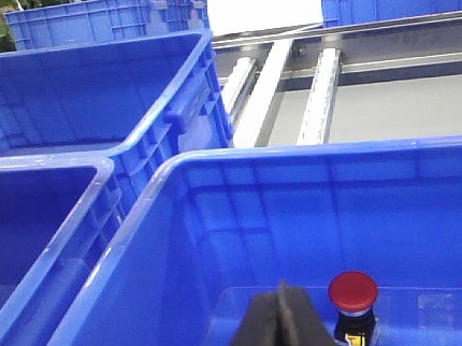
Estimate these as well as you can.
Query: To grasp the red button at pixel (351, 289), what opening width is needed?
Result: The real width of the red button at pixel (351, 289) is roughly 3.7 cm.
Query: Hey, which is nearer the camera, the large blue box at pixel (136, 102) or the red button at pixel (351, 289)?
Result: Between the large blue box at pixel (136, 102) and the red button at pixel (351, 289), the lens is nearest to the red button.
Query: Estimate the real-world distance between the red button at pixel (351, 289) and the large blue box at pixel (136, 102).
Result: The straight-line distance between the red button at pixel (351, 289) and the large blue box at pixel (136, 102) is 50.0 cm.
